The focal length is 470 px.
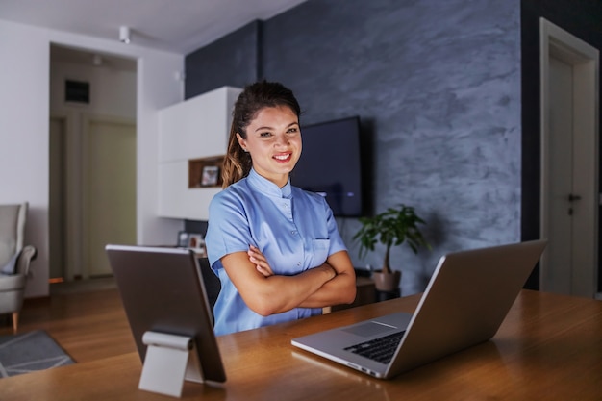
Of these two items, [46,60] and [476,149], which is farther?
[46,60]

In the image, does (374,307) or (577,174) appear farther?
(577,174)

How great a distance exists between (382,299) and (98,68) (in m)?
5.06

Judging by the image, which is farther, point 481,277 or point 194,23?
point 194,23

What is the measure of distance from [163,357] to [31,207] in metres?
4.82

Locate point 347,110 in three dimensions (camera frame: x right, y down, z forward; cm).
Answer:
(37, -71, 370)

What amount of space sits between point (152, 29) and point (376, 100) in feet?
8.84

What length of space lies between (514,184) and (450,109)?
2.08ft

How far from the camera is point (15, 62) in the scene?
15.4ft

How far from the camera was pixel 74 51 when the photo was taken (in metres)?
5.50

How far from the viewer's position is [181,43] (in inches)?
210

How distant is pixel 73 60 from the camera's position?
19.2 ft

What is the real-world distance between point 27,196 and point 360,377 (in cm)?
492

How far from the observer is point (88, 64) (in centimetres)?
610

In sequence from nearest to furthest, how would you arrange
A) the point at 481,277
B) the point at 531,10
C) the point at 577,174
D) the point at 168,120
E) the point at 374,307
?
1. the point at 481,277
2. the point at 374,307
3. the point at 531,10
4. the point at 577,174
5. the point at 168,120

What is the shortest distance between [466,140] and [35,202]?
421cm

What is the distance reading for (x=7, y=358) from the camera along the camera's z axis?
10.2 ft

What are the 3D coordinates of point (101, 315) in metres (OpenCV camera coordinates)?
(-1.81, 1.05, 4.29)

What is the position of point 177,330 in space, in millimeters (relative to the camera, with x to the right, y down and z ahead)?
(-181, 190, 693)

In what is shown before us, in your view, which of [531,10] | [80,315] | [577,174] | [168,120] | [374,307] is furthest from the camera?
[168,120]

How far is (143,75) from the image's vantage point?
5.46 meters

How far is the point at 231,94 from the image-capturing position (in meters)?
4.47

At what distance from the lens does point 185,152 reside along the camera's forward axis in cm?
507
